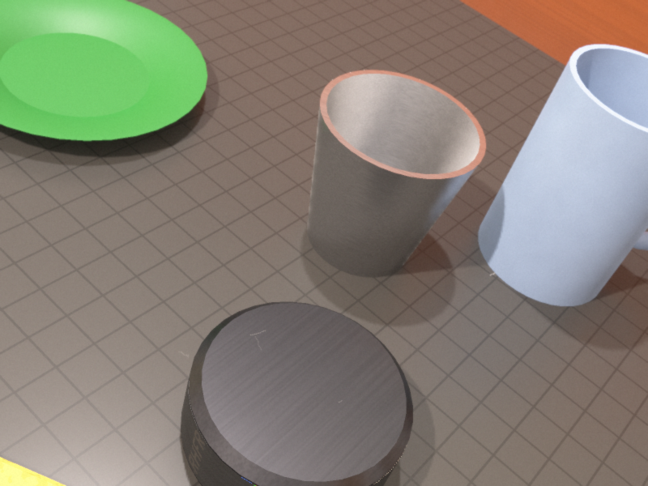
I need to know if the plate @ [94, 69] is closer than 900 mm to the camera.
yes
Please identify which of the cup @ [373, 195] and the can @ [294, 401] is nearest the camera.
the can
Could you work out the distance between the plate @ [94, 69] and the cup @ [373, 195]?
199 mm
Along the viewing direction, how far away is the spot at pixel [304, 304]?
311 mm
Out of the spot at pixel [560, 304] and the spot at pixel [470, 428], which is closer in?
the spot at pixel [470, 428]
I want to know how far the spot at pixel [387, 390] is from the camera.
291 mm
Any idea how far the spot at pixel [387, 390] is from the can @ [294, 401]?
37 mm
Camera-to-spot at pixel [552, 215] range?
366 mm
